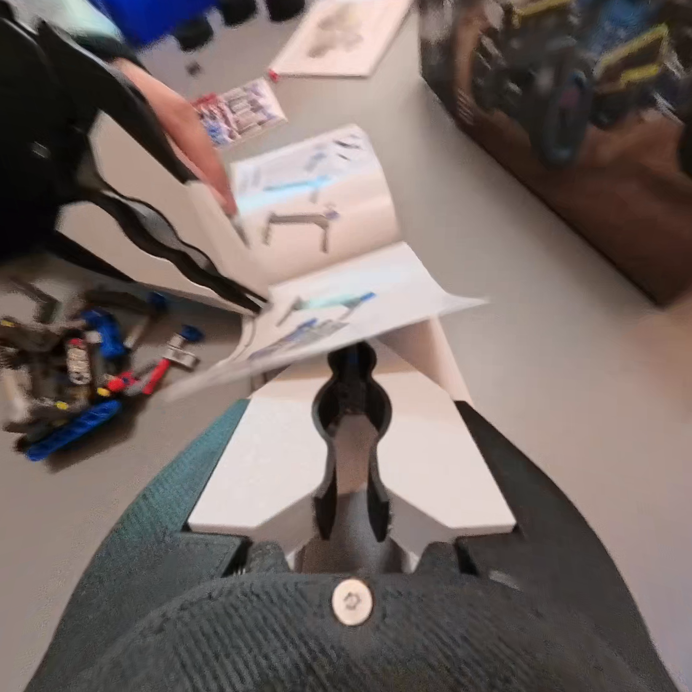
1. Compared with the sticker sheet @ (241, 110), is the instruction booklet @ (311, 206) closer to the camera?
yes
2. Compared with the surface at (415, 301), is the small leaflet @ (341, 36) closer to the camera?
no
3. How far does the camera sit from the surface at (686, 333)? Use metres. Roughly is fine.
I'd say 0.16 m.
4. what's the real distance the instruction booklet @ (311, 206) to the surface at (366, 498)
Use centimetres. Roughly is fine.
It's about 18 cm.
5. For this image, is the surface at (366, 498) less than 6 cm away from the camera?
no
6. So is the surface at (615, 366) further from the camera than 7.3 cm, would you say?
yes
